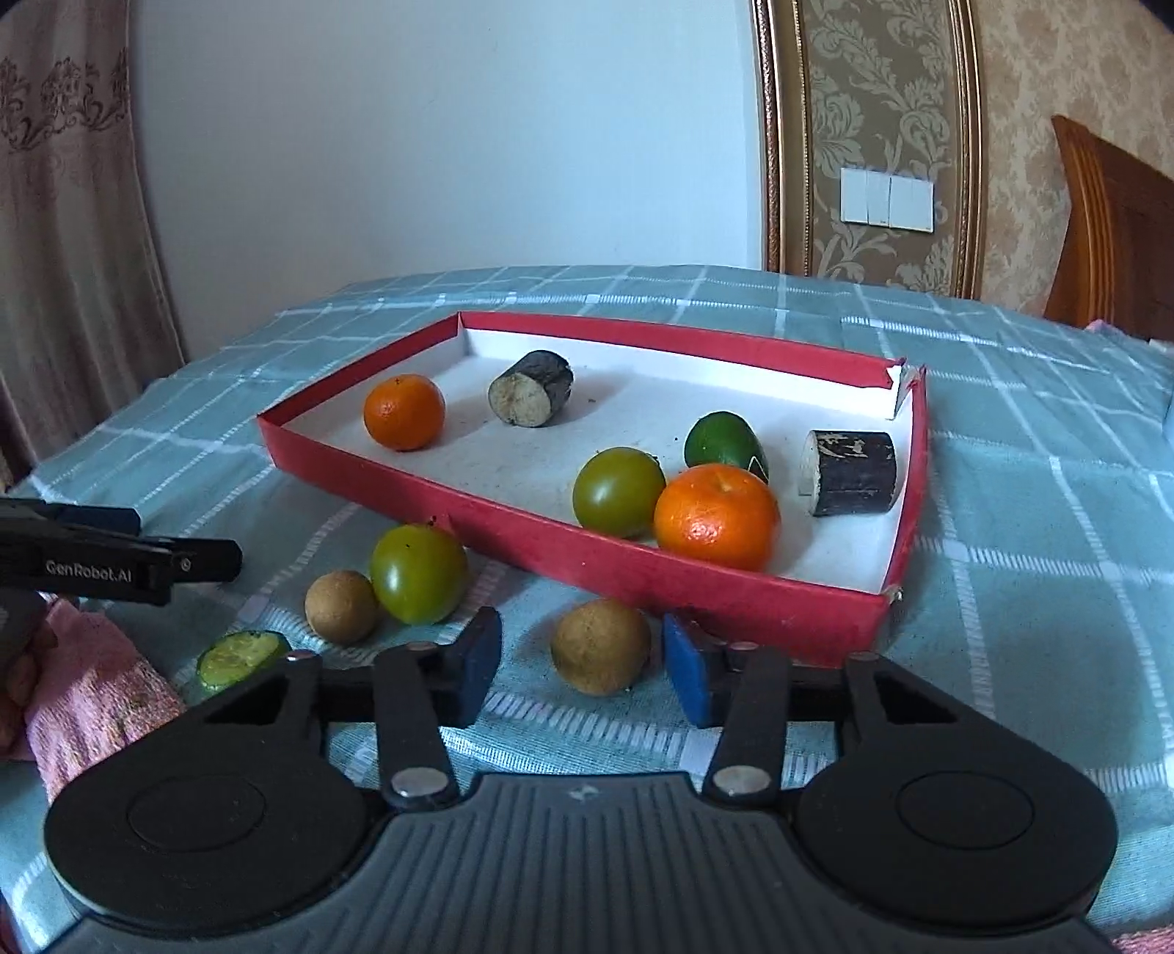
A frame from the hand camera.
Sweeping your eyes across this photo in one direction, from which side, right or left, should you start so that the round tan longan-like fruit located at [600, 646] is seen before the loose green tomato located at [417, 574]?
right
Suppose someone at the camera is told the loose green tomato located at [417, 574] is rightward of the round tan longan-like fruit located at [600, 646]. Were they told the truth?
no
